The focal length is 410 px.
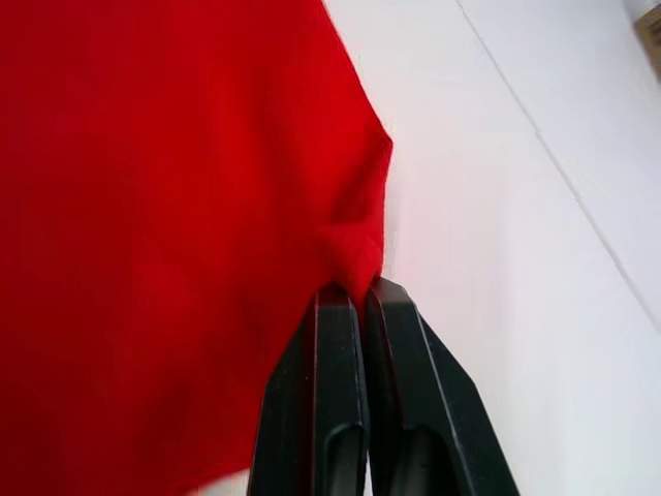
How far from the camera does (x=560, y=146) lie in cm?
25.7

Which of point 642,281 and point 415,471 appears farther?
point 642,281

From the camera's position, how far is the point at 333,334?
6.8 cm

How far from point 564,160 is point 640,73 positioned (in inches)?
7.85

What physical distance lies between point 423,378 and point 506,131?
215 millimetres

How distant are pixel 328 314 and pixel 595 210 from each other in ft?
0.799

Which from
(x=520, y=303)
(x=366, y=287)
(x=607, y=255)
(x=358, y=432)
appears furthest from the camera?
(x=607, y=255)

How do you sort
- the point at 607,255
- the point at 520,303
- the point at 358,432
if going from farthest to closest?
1. the point at 607,255
2. the point at 520,303
3. the point at 358,432

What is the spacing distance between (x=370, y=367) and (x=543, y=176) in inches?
8.43

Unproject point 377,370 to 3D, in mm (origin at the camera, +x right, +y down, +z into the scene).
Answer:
(8, 21, 67)

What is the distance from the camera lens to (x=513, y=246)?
202 millimetres

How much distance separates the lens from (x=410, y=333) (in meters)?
0.069

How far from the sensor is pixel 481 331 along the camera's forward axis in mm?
173

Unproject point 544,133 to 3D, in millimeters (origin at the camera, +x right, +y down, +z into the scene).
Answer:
(136, -71, 254)

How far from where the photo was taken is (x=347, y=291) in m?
0.081

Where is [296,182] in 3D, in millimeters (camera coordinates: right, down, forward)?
(-11, -21, 132)

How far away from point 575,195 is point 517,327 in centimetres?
11.2

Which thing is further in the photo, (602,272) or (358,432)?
(602,272)

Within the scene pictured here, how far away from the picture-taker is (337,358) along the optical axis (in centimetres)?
6.4

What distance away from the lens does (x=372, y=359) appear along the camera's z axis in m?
0.070

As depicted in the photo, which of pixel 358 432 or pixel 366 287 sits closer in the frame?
pixel 358 432

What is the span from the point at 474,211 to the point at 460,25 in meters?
0.138

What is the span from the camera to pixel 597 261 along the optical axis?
230mm
